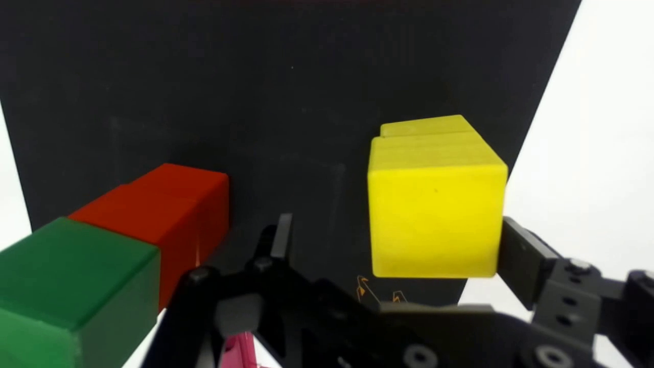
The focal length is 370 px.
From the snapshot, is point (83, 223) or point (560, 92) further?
point (560, 92)

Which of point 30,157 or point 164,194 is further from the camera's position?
point 30,157

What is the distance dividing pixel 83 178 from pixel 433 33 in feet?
0.94

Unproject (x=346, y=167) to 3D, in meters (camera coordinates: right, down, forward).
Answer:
(0.013, -0.012, 0.264)

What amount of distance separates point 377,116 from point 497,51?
0.260 ft

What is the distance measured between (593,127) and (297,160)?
0.19 m

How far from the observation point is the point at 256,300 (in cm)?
10.9

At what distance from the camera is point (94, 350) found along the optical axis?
5.49 inches

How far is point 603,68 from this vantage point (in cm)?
21.7

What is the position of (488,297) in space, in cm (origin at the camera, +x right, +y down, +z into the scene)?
(12.7, 8.9, 29.5)

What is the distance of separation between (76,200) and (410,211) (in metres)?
0.30

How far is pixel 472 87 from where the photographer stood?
23.0 centimetres

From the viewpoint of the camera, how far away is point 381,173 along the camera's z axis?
5.73 inches

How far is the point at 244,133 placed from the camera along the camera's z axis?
26.5 cm

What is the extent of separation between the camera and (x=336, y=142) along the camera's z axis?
258mm

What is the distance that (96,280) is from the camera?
0.15 m

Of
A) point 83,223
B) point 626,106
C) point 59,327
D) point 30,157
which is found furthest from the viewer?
point 30,157

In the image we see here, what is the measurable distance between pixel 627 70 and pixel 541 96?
0.05m

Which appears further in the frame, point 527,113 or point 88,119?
point 88,119

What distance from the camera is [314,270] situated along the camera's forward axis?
0.31 m

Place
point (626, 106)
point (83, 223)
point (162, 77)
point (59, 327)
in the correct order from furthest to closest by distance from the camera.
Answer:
1. point (162, 77)
2. point (626, 106)
3. point (83, 223)
4. point (59, 327)

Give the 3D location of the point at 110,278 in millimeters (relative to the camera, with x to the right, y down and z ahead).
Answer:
(-86, 37, 149)

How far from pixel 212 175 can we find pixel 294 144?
2.46 inches
